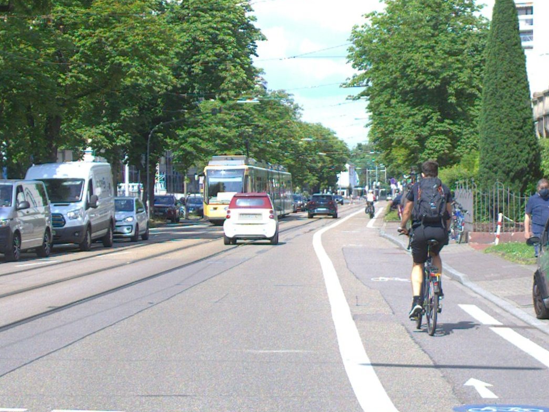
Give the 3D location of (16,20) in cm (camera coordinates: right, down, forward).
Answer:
(-901, -641, 6290)

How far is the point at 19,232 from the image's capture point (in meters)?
41.8

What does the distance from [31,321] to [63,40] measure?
44405 millimetres

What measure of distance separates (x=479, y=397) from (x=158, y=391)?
2.48 metres

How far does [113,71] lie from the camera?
76721 mm

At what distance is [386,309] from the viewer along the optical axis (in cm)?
2406

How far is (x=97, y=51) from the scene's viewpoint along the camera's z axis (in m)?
69.5

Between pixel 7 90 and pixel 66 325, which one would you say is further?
pixel 7 90

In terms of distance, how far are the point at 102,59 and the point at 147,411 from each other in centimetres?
5770

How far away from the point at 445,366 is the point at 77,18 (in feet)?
185

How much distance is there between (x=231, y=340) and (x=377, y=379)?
12.8 ft

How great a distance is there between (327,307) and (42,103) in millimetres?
39613

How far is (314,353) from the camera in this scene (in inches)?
683

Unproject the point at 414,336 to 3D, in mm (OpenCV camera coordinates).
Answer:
(1523, 1413, 19619)

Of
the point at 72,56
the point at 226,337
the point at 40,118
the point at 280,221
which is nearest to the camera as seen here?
the point at 226,337

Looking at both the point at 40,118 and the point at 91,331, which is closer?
the point at 91,331

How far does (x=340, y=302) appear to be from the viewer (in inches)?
993

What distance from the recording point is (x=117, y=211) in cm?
5127

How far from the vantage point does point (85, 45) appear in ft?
228

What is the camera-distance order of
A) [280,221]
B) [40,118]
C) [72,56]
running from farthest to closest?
[72,56] → [40,118] → [280,221]

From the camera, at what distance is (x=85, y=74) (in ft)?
228

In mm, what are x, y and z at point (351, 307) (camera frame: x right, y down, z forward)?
(1027, 1351, 24085)
